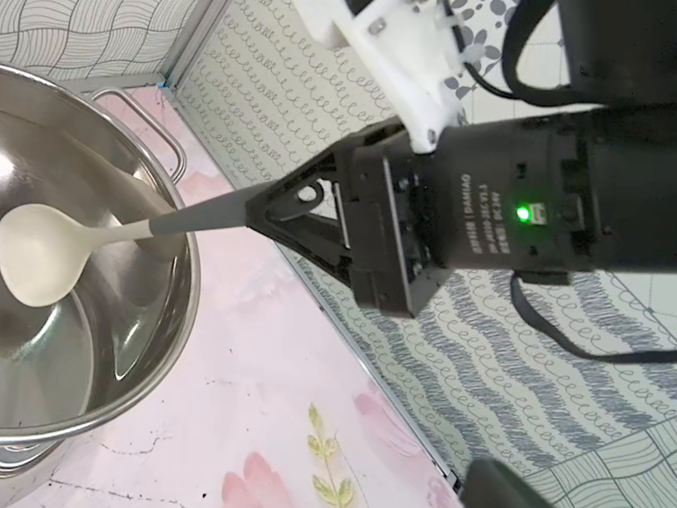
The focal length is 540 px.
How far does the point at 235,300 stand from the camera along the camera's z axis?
62.4 centimetres

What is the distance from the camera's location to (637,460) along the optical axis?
68.4 cm

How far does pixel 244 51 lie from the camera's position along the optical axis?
76.4cm

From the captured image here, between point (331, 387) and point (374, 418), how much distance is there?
6.2cm

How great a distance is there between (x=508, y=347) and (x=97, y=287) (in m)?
0.476

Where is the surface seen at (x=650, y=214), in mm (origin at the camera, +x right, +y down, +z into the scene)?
(94, -13, 200)

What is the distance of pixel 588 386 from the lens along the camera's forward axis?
0.683 meters

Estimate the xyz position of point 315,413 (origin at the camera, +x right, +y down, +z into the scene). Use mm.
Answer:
(-33, 158, 618)

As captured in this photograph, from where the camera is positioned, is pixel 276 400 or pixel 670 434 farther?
pixel 670 434

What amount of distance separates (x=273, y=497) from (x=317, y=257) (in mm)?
332

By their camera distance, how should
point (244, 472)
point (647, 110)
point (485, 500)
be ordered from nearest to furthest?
point (485, 500) → point (647, 110) → point (244, 472)

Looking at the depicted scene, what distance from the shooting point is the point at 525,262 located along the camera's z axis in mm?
225

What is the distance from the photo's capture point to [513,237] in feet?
0.723

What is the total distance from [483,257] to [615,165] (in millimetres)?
53

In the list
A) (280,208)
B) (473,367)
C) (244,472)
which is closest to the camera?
(280,208)

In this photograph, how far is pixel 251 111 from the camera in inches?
30.99

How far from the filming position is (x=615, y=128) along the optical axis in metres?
0.204

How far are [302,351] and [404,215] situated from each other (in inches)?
17.94

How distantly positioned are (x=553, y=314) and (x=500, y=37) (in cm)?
28.6

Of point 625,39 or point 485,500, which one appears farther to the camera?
point 625,39

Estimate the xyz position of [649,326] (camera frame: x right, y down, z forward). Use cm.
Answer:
(29.1, 6.1, 63.9)

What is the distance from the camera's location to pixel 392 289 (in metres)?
0.224

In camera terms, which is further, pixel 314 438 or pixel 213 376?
pixel 314 438
